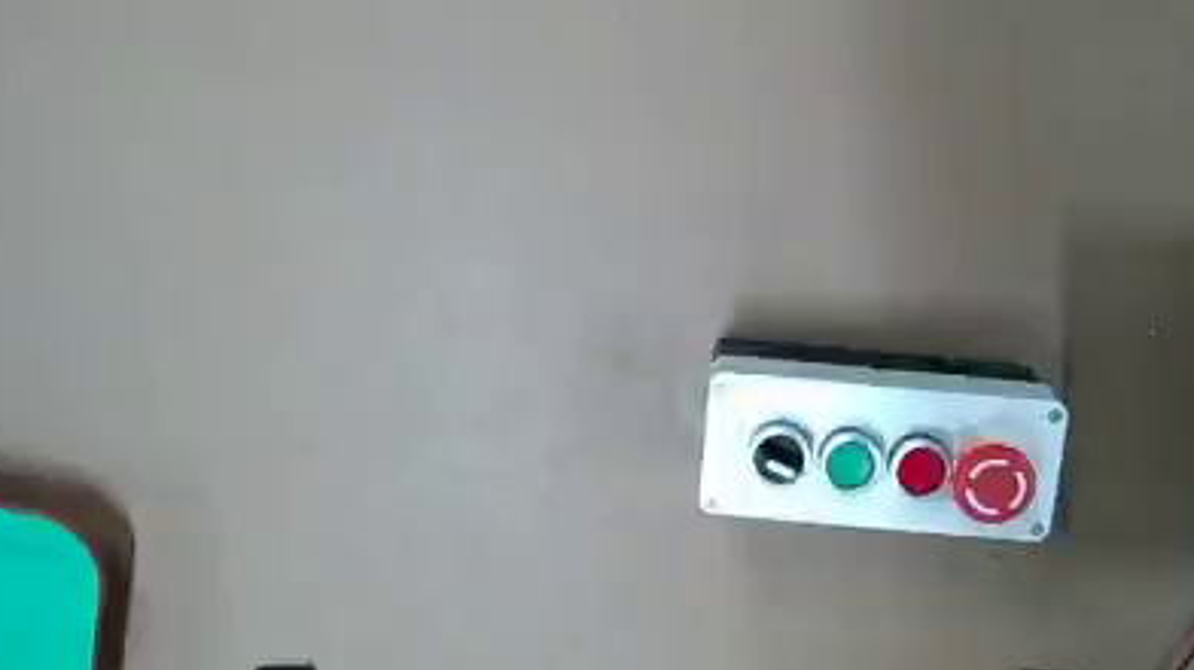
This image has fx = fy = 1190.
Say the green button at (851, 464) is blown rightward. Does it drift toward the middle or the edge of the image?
the edge
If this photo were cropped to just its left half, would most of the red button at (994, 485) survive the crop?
no
